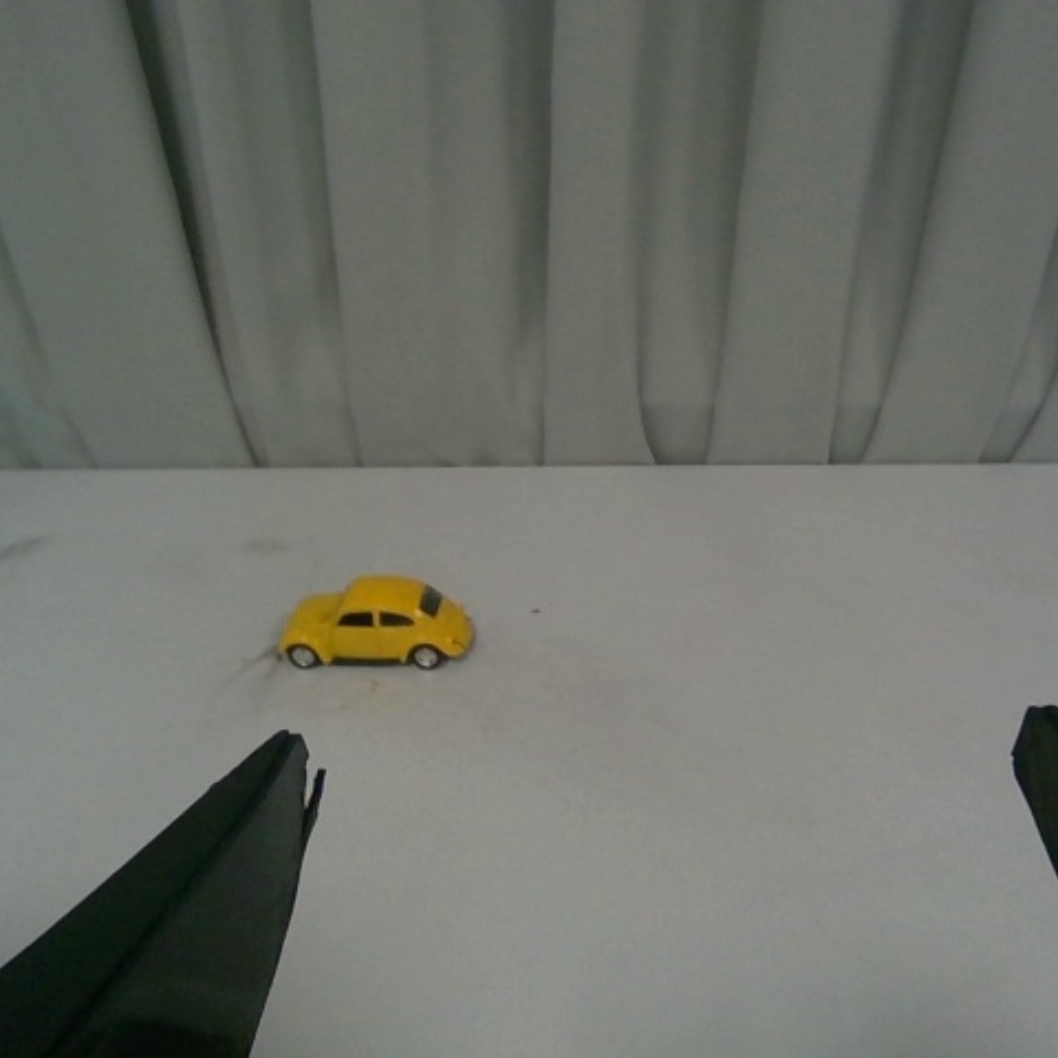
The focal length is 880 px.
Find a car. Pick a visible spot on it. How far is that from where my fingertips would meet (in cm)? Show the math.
Where the fingertips would meet: pixel (625, 736), depth ≈ 10.0 cm
Car: pixel (386, 618), depth ≈ 48.5 cm
Ahead = object depth - fingertip depth = 48.5 - 10.0 = 38.5 cm
Right of the fingertips ≈ -10.1 cm
Down from the fingertips ≈ 2.1 cm
Total distance = √(ahead² + right² + down²) = √(38.5² + (-10.1)² + 2.1²) = 39.9 cm
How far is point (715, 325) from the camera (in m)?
0.64
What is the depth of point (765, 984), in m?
0.35
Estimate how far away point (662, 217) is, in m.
0.59
